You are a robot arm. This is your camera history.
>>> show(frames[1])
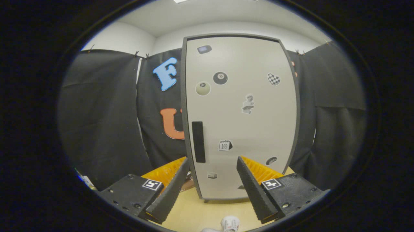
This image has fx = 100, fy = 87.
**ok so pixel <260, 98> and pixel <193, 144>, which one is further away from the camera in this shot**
pixel <193, 144>

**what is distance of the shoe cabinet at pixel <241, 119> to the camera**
roughly 0.304m

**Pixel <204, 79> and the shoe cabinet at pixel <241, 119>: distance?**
roughly 0.181m

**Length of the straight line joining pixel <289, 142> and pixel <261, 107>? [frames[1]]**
roughly 0.192m

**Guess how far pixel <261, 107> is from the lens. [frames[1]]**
roughly 0.291m

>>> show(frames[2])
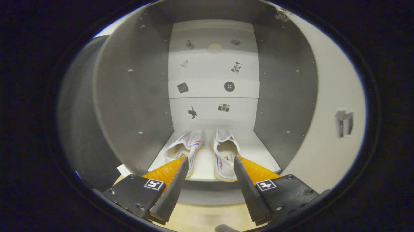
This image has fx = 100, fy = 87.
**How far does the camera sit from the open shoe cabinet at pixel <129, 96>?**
roughly 0.167m

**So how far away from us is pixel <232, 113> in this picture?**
roughly 0.407m

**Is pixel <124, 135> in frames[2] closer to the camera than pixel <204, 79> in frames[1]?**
yes

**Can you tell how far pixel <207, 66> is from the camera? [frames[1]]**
roughly 0.300m

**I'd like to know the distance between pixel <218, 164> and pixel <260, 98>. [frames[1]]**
roughly 0.285m

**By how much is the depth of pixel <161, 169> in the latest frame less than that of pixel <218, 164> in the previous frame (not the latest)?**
0.227m

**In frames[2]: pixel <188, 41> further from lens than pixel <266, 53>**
yes

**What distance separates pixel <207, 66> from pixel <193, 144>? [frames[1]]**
roughly 0.297m

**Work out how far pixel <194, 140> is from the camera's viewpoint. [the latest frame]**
roughly 0.316m

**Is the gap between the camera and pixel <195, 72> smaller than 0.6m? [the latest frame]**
yes

